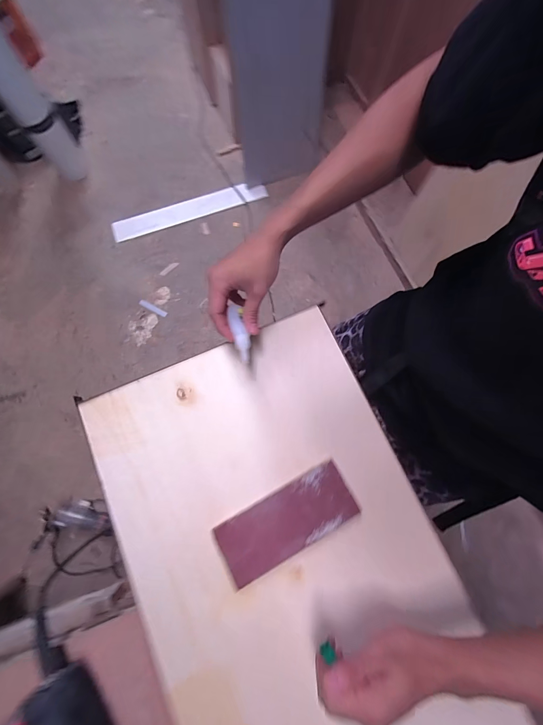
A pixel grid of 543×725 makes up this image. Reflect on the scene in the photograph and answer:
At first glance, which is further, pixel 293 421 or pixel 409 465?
pixel 409 465

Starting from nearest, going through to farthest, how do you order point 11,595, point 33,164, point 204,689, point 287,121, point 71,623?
point 204,689, point 71,623, point 11,595, point 33,164, point 287,121

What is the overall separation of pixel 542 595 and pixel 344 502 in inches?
50.15

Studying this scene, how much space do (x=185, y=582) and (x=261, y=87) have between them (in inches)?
80.66

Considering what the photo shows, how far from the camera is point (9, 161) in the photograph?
4.772ft

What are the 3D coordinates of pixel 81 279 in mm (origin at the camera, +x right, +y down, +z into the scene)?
(-885, -387, 1403)

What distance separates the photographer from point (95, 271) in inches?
55.99

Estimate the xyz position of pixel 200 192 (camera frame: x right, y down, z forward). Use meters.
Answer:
(-0.373, -0.889, 1.575)

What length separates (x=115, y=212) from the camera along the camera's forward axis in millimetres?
1484

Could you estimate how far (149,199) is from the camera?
59.37 inches

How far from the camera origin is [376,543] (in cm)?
38.8

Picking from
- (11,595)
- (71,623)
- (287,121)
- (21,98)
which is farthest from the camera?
(287,121)

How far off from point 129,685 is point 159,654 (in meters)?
0.042

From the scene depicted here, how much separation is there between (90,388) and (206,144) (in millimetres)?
1442

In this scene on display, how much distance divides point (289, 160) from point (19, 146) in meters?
1.411

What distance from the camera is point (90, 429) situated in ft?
1.368

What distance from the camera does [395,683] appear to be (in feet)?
0.905

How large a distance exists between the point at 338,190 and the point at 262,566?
464 mm

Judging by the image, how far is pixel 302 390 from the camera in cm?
44.7

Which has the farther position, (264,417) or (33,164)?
(33,164)

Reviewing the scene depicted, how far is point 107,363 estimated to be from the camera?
1312 mm

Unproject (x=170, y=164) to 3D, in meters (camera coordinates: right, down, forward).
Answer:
(-0.521, -1.018, 1.549)
